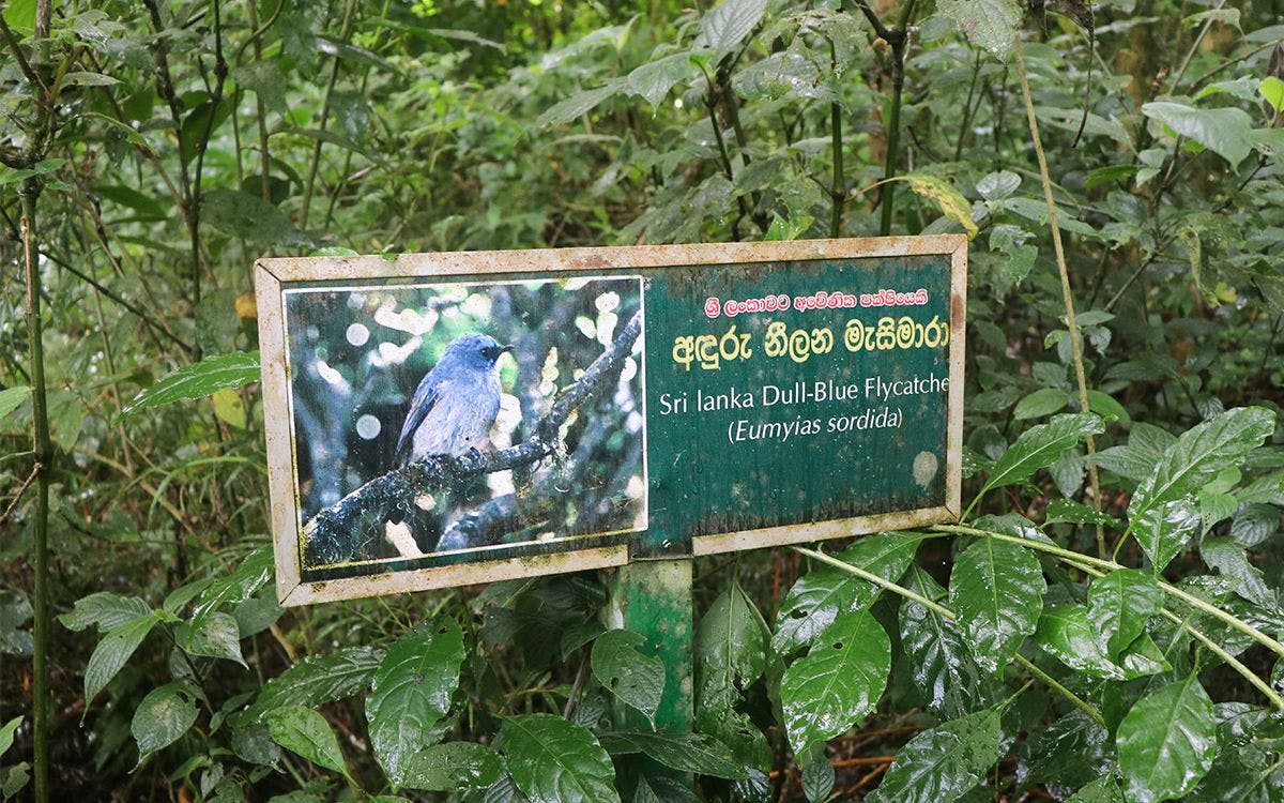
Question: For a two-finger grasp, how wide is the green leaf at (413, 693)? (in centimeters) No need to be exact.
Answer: around 6 centimeters

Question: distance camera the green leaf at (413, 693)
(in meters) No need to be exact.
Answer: around 1.25 meters

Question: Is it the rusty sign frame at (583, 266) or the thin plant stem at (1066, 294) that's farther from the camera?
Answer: the thin plant stem

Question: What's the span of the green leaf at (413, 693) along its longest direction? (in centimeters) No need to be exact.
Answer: around 13 centimeters

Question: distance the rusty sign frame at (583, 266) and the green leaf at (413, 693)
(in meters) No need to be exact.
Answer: around 0.36 meters

